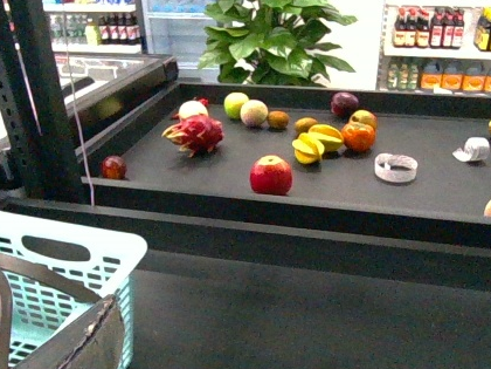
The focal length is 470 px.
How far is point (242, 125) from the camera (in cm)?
142.6
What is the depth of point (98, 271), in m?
0.608
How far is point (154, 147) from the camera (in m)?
1.305
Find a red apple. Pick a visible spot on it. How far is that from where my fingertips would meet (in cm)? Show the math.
Where the fingertips would meet: pixel (302, 306), depth ~ 10.0 cm
Red apple: pixel (269, 172), depth ~ 101.0 cm
Ahead = object depth - fingertip depth = 101.0 - 10.0 = 91.0 cm
Right of the fingertips ~ -0.1 cm
Down from the fingertips ~ -8.4 cm
Distance = sqrt(ahead**2 + right**2 + down**2) = sqrt(91.0**2 + (-0.1)**2 + (-8.4)**2) = 91.4 cm
